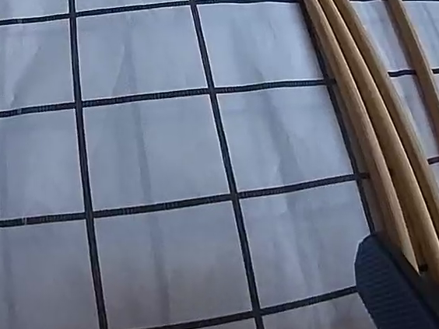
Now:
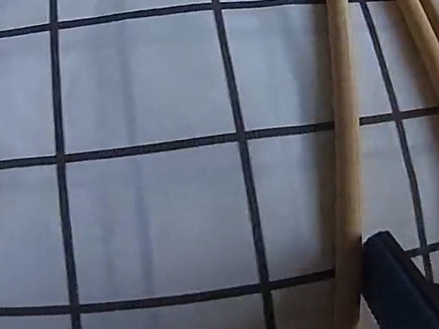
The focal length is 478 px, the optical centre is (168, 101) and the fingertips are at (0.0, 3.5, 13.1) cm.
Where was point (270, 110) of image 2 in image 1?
[257, 175]
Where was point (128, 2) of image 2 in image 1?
[139, 86]
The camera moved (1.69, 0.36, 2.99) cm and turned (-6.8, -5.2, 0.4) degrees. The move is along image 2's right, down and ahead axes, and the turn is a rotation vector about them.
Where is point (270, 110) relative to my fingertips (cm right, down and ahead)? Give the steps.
Same point in image 1: (257, 175)
Lens distortion: small
With the camera's turn undone = (257, 175) rotated by (6.8, 5.2, -0.4) degrees = (302, 118)
Parallax in x = 302 - 270 = 32 px
Pixels from centre = 302 - 168 = 134 px
Depth = (focal length * move right - pixels from centre * move ahead) / parallax = (478 * 1.69 - 134 * 2.99) / 32 = (807.82 - 400.66) / 32 = 407.16 / 32 = 12.7 cm
Right of the camera = (x - centre x) * depth / focal length = (270 - 168) * 12.7 / 478 = 2.7 cm
Down from the camera = (y - centre y) * depth / focal length = (110 - 101) * 12.7 / 478 = 0.2 cm
From the fingertips = (right, down, depth) - fingertips = (2.7, 0.2, 12.7) - (0.0, 3.5, 13.1) = (2.7, -3.3, -0.4) cm
Between the fingers? no
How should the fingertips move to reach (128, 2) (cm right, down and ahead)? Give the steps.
Same point in image 1: (139, 86)
Lens distortion: small
With the camera's turn undone = (139, 86) rotated by (6.8, 5.2, -0.4) degrees = (182, 29)
Parallax in x = 182 - 128 = 54 px
Pixels from centre = 182 - 168 = 14 px
Depth = (focal length * move right - pixels from centre * move ahead) / parallax = (478 * 1.69 - 14 * 2.99) / 54 = (807.82 - 41.86) / 54 = 765.96 / 54 = 14.2 cm
Right of the camera = (x - centre x) * depth / focal length = (128 - 168) * 14.2 / 478 = -1.2 cm
Down from the camera = (y - centre y) * depth / focal length = (2 - 101) * 14.2 / 478 = -2.9 cm
From the fingertips = (right, down, depth) - fingertips = (-1.2, -2.9, 14.2) - (0.0, 3.5, 13.1) = (-1.2, -6.4, 1.1) cm
Between the fingers? no
